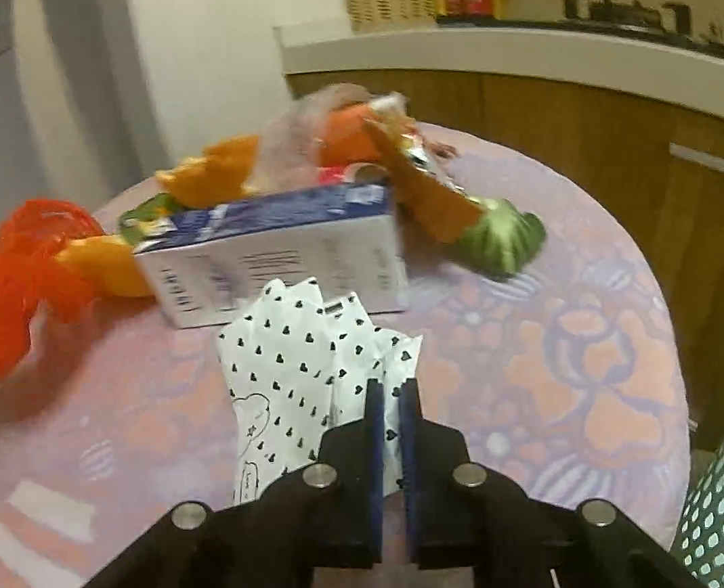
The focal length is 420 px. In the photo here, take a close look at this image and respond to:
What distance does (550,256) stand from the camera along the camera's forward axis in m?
0.213

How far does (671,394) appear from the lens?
0.133m

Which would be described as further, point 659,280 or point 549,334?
point 659,280

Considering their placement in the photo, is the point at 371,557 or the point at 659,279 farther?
the point at 659,279

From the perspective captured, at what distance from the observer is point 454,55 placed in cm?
41.9

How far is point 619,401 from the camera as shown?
0.449 feet

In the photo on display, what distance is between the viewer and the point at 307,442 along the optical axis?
128mm

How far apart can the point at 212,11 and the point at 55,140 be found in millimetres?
472

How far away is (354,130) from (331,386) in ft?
0.723

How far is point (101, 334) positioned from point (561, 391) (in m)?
0.266

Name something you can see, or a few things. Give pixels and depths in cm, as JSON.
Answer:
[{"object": "melon rind", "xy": [498, 238], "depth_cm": 20.0}]

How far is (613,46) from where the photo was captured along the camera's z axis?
0.278 meters

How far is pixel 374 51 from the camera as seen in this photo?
19.81 inches

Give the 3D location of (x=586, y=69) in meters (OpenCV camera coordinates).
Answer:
(0.210, -0.217, 0.314)

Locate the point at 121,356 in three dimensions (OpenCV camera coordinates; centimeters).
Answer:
(-14.3, 3.6, 21.5)

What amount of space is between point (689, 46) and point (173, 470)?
1.776ft

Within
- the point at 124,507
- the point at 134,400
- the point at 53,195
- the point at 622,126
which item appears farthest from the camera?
the point at 53,195

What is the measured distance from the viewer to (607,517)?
0.059 meters
